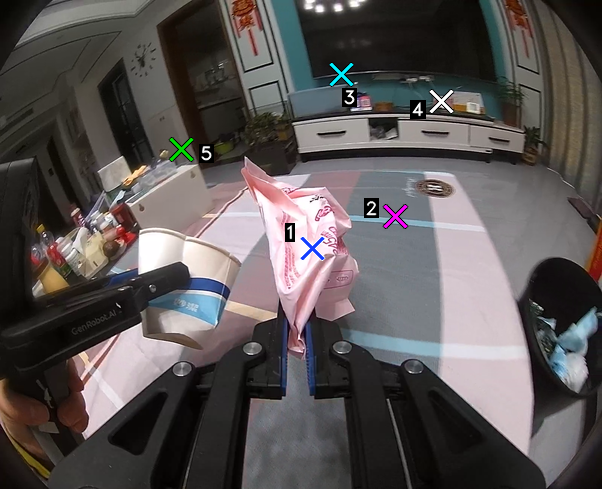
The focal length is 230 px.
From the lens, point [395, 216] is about 361 millimetres away.
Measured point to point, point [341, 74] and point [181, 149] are 2173 millimetres apart.
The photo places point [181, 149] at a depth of 2580 millimetres.
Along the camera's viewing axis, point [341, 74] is 1542 millimetres out.
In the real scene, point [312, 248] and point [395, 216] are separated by 299 millimetres, point to point.
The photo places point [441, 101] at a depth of 1419 millimetres.
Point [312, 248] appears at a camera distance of 110 millimetres.
